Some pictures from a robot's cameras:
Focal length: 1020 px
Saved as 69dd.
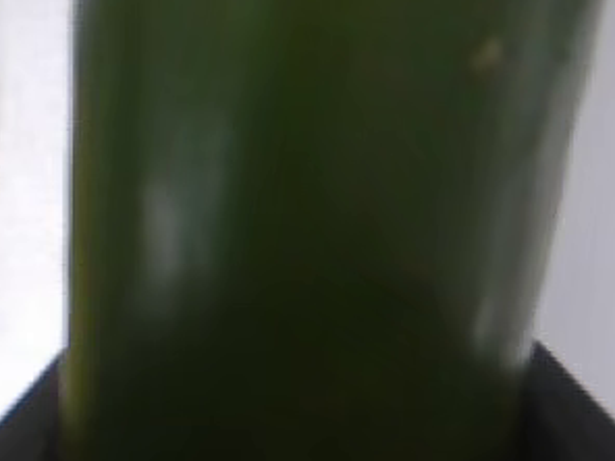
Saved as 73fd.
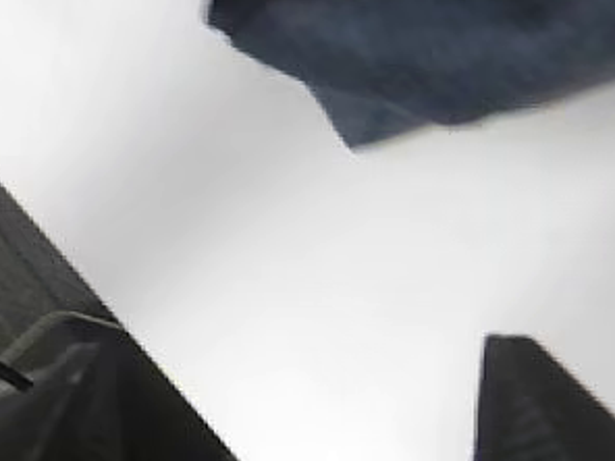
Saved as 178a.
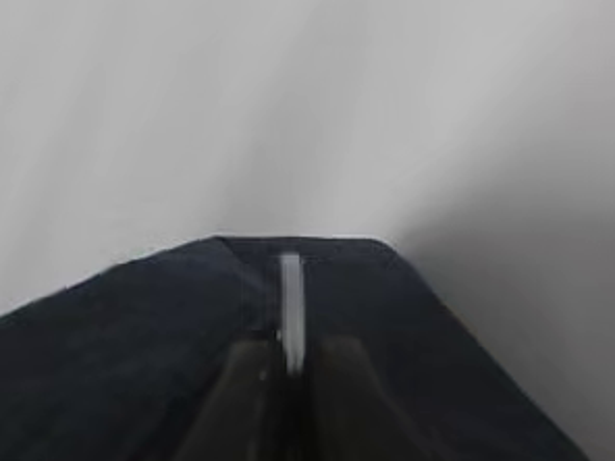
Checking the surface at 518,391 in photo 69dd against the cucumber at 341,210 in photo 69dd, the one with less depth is the cucumber at 341,210 in photo 69dd.
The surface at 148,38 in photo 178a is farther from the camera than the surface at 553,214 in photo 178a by 15cm.
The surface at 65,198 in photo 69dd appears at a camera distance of 18cm.
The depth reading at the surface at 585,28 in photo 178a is 26cm.
